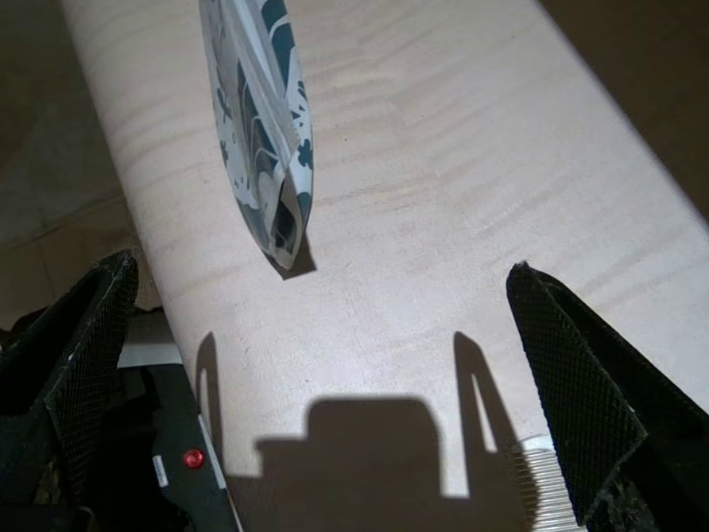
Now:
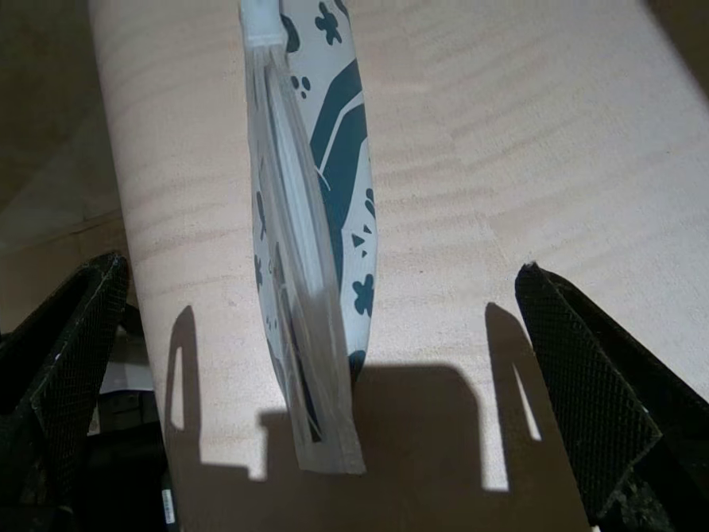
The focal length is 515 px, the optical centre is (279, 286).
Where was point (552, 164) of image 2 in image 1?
[434, 58]
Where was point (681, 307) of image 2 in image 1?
[532, 145]
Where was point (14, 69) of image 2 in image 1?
out of view
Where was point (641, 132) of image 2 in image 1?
[496, 29]
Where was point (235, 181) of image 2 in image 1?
[196, 98]
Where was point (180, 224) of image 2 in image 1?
[156, 136]
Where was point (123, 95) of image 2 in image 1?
[95, 45]
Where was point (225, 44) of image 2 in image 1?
out of view
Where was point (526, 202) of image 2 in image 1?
[418, 87]
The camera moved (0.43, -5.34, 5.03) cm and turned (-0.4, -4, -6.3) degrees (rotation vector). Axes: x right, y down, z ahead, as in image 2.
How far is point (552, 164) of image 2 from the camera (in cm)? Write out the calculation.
Match in image 1: (434, 58)
Lens distortion: small
With the camera's turn undone = (434, 58) rotated by (0.4, 4, 6.3) degrees = (500, 69)
Disparity in y = 69 − 164 = -95 px
Pixels from centre = 69 − 286 = -217 px
Depth = (focal length × move down − pixels from centre × move ahead) ÷ disparity = (515 × (-5.34) − (-217) × 5.03) ÷ (-95) = (-2750.1 − (-1091.51)) ÷ (-95) = -1658.59 ÷ (-95) = 17.5 cm
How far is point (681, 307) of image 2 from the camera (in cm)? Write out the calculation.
Match in image 1: (532, 145)
Lens distortion: small
With the camera's turn undone = (532, 145) rotated by (0.4, 4, 6.3) degrees = (594, 167)
Disparity in y = 167 − 307 = -140 px
Pixels from centre = 167 − 286 = -119 px
Depth = (focal length × move down − pixels from centre × move ahead) ÷ disparity = (515 × (-5.34) − (-119) × 5.03) ÷ (-140) = (-2750.1 − (-598.57)) ÷ (-140) = -2151.53 ÷ (-140) = 15.4 cm
